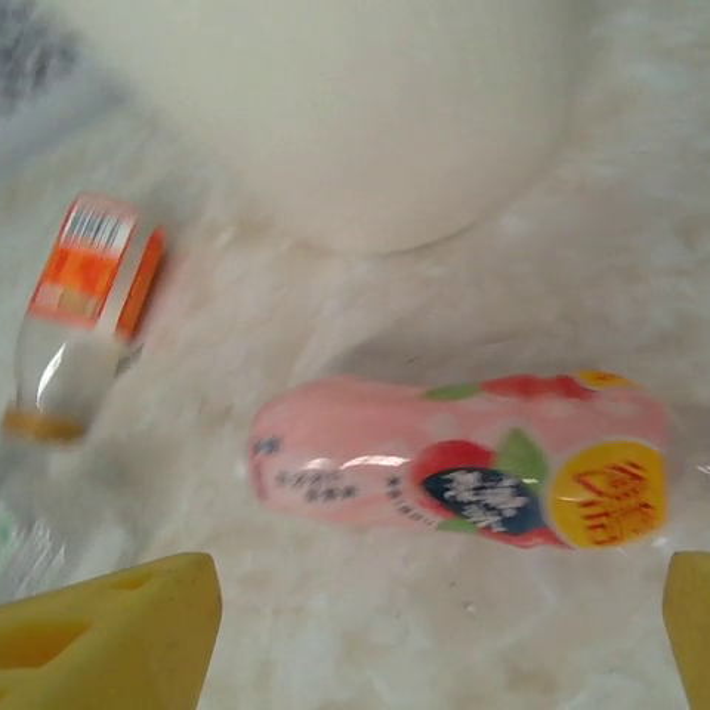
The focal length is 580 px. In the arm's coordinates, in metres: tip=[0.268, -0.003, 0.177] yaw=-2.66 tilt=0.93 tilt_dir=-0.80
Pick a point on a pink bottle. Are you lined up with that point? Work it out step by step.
Pink bottle: at (468, 459)
Going straight down, the gripper lands at: (589, 606)
Offset right in the image ≈ -0.030 m
Offset up in the image ≈ 0.049 m
Image right, in the arm's axes = (cos(yaw), sin(yaw)) = (cos(-2.66), sin(-2.66)) = (-0.886, -0.463)
Image up, in the arm's axes = (-sin(yaw), cos(yaw)) = (0.463, -0.886)
Move = offset right * image right + offset up * image up = -0.030 * (-0.886, -0.463) + 0.049 * (0.463, -0.886) = (0.049, -0.030) m
New position = tip + move = (0.268, -0.003) + (0.049, -0.030) = (0.317, -0.033) m
Distance to move = sqrt(0.049^2 + (-0.030)^2) = 0.057 m
Lined up (within 0.02 m)? 0.057 >= 0.02, so no
